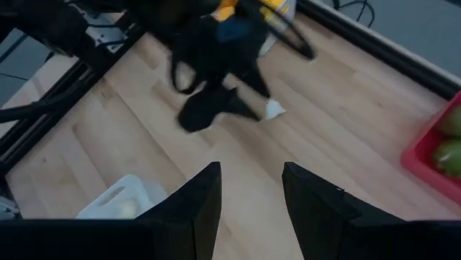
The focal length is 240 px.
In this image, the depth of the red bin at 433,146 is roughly 329 mm.
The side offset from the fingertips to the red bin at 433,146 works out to 273 mm to the right.
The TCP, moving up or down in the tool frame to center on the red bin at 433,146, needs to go 80 mm down.
